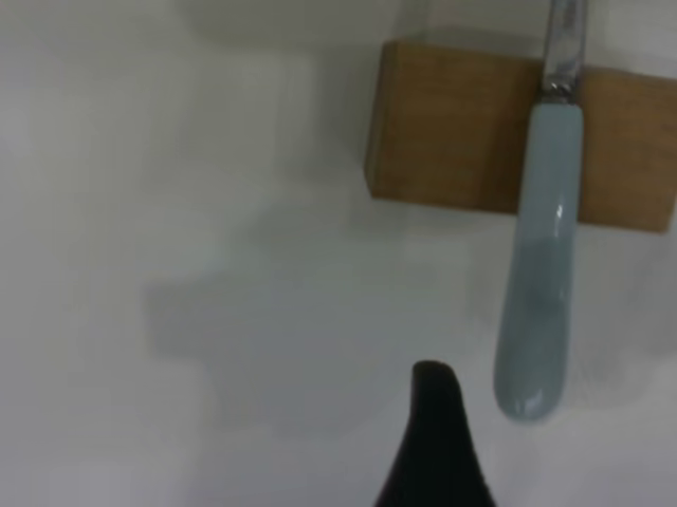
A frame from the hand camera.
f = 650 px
1. In this picture, how far from the camera is the blue spoon located at x=540, y=269 (meters)? No need to be exact.
It's roughly 0.13 meters from the lens.
2. Camera-to-pixel x=545, y=59 range (meters)? No need to be exact.
Pixel x=545, y=59 sits about 0.14 meters away.
3. Report the depth value at pixel x=74, y=200. (in meters) No need to be exact.
0.16 meters or so.
4. If I drew a straight line from the blue spoon located at x=540, y=269 to pixel x=74, y=200, how long would it be (meters)? No need to be exact.
Roughly 0.11 meters.
5. How far off is pixel x=39, y=104 from whoever took this picture (meters)? No need to be exact.
The depth is 0.16 meters.
